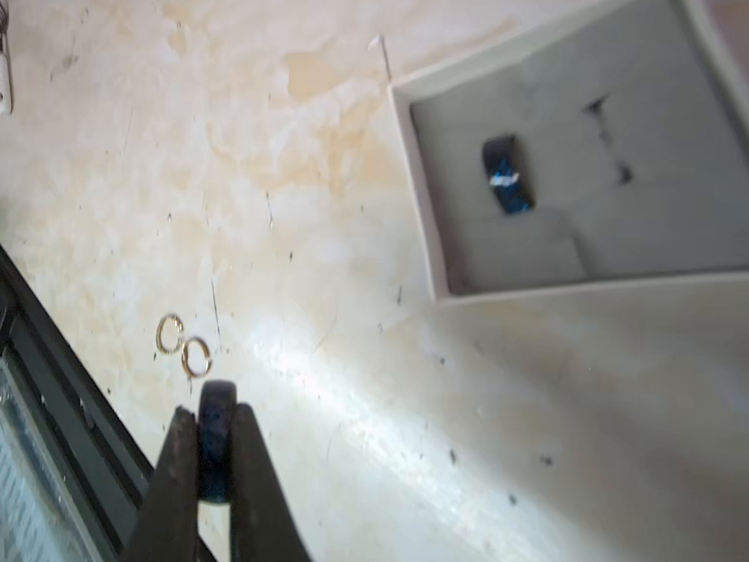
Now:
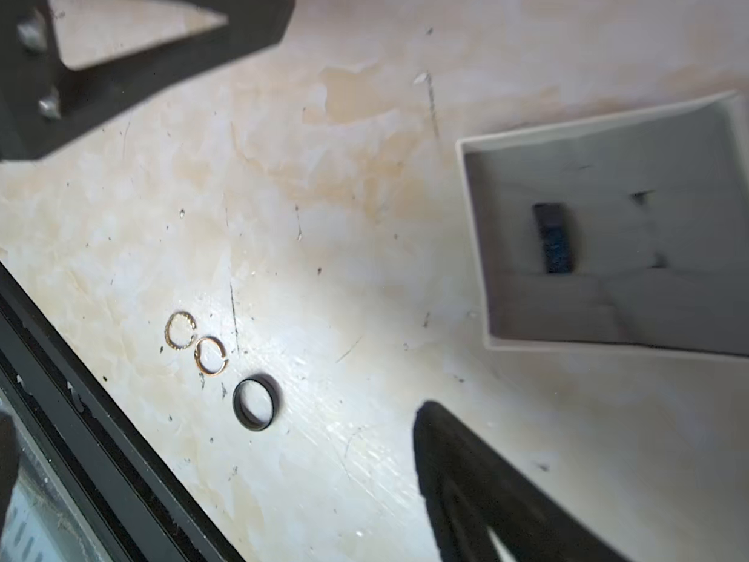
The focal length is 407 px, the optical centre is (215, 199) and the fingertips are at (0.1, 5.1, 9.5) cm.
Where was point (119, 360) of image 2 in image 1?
[120, 371]
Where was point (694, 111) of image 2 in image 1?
out of view
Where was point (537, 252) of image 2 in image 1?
[490, 193]
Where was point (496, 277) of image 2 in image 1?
[447, 229]
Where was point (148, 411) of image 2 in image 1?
[144, 421]
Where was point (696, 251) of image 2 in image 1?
[664, 152]
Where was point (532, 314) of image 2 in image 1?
[490, 264]
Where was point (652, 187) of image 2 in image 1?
[606, 92]
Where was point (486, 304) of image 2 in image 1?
[432, 260]
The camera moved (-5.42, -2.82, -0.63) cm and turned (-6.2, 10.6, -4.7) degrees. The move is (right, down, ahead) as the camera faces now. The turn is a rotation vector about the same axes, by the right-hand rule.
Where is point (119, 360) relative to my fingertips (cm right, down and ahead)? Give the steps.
Same point in image 1: (120, 371)
Lens distortion: small
Corrected for the turn = (120, 371) rotated by (6.2, -10.6, 4.7) degrees = (29, 319)
Disparity in x = 29 - 119 = -90 px
Pixels from centre = 29 - 215 = -186 px
Depth = (focal length * move right - pixels from centre * move ahead) / disparity = (407 * (-5.42) - (-186) * (-0.63)) / (-90) = (-2205.94 - 117.18) / (-90) = -2323.12 / (-90) = 25.8 cm
Right of the camera: about -6.1 cm
Down from the camera: about 9.6 cm
Offset = (right, down, depth) - fingertips = (-6.1, 9.6, 25.8) - (0.1, 5.1, 9.5) = (-6.2, 4.5, 16.3) cm
Would closing now pinch that exact spot? no
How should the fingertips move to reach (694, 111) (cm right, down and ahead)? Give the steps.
Same point in image 1: out of view, so can't triangulate
Depth by eye: about 12.7 cm
Right of the camera: about 15.0 cm
Down from the camera: about -2.5 cm
Offset = (right, down, depth) - fingertips = (15.0, -2.5, 12.7) - (0.1, 5.1, 9.5) = (14.9, -7.6, 3.2) cm
Would closing now pinch that exact spot? no
